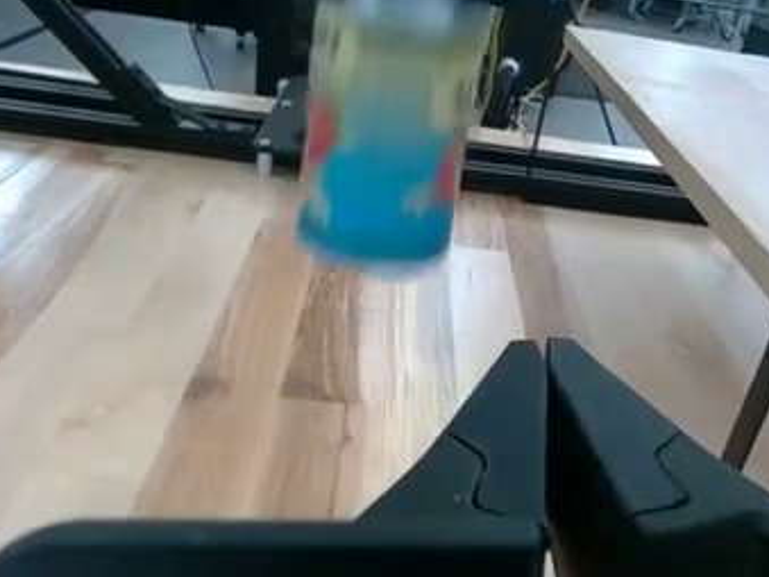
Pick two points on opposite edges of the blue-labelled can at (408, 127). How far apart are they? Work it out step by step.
Physical span ≈ 5.8 cm
Opposite edges: (309, 111), (465, 137)
Span in the image = √((465 − 309)² + (137 − 111)²) = 158 px
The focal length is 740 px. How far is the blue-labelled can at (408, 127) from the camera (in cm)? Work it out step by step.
Distance = focal length × physical span / span in the image = 740 × 5.8 / 158 = 27.2 cm
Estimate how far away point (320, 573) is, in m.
0.034
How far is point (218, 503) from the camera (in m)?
0.295
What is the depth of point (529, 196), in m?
0.626
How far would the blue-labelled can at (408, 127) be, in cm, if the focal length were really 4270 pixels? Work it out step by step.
Distance = focal length × physical span / span in the image = 4270 × 5.8 / 158 = 156.7 cm
